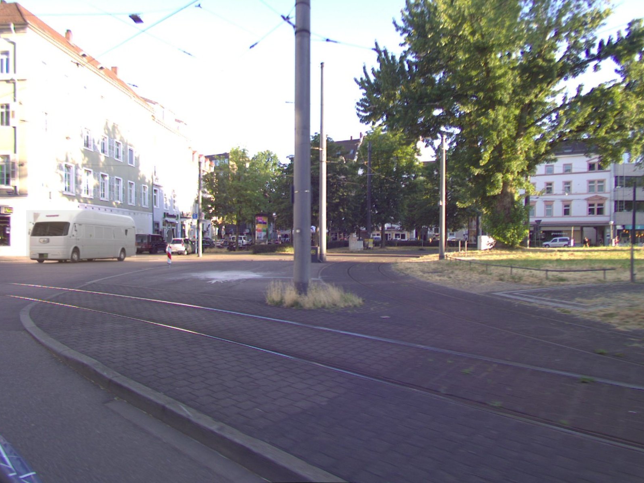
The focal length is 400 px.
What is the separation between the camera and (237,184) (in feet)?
144

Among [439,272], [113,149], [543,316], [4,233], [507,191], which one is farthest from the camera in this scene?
[113,149]

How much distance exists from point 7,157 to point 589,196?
79363 mm

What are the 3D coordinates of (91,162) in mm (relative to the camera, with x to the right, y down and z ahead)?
(-22005, -7284, 37802)

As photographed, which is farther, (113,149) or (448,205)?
(448,205)

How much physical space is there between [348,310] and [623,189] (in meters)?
76.4

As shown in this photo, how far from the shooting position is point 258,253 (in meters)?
36.0

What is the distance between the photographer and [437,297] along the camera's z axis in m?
11.2

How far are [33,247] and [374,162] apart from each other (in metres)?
33.7

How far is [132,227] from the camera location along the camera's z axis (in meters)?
46.1

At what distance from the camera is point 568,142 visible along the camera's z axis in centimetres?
2855

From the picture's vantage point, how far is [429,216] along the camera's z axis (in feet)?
158

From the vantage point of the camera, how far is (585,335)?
6.93 metres

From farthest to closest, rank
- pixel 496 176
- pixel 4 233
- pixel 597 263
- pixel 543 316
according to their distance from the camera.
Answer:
pixel 4 233
pixel 496 176
pixel 597 263
pixel 543 316

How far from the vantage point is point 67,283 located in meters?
13.5

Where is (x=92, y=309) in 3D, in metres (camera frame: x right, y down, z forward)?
(-5.30, 1.52, 9.15)

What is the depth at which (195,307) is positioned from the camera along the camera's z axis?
9351mm

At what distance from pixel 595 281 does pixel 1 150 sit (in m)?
38.1

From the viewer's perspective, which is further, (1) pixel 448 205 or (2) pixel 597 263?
(1) pixel 448 205

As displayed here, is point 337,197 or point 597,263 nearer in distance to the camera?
point 597,263

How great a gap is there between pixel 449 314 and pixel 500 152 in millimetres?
21661

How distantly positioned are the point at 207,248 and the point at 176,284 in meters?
26.4

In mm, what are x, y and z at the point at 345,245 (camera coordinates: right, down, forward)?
(2971, 509, 50357)
